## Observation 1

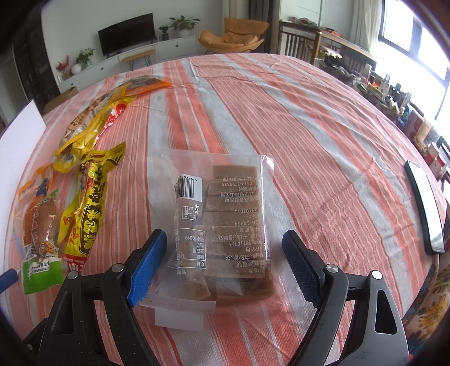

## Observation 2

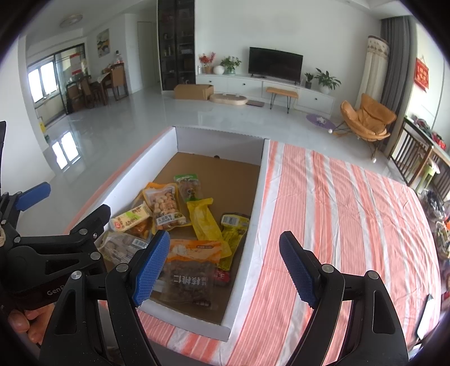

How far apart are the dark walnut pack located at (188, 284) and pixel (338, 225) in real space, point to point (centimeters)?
Around 38.1 cm.

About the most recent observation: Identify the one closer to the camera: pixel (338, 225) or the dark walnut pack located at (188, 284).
The dark walnut pack located at (188, 284).

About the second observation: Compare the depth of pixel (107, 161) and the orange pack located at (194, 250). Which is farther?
Pixel (107, 161).

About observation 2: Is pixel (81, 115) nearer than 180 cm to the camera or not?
No.

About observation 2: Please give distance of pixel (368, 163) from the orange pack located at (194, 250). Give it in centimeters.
Around 212.4 cm.

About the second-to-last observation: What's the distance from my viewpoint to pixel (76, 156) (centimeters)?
Around 15.7 cm.

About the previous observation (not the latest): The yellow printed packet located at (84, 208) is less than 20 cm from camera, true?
Yes.

